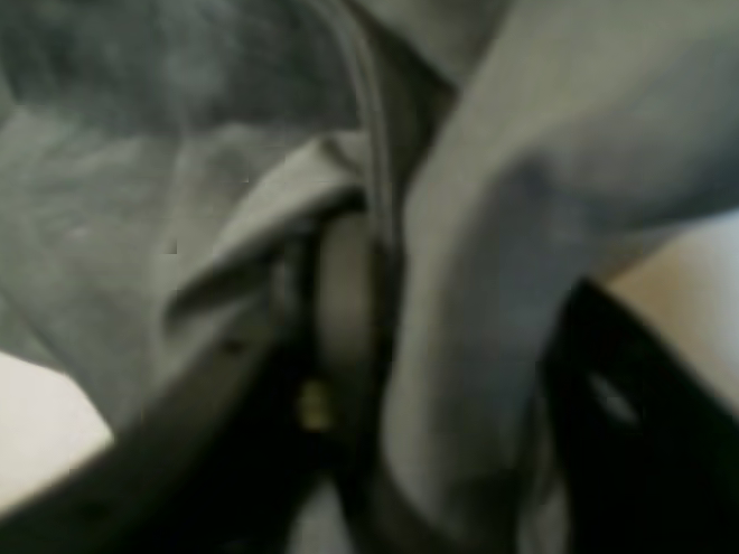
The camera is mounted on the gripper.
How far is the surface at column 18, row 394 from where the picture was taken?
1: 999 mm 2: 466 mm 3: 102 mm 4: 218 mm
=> 4
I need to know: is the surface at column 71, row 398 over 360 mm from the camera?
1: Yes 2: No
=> 2
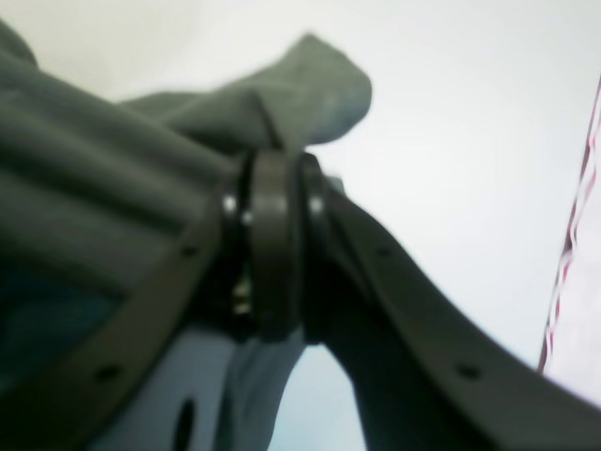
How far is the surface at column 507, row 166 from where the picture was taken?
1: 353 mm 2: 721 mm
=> 1
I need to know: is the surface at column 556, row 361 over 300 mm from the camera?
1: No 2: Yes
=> 2
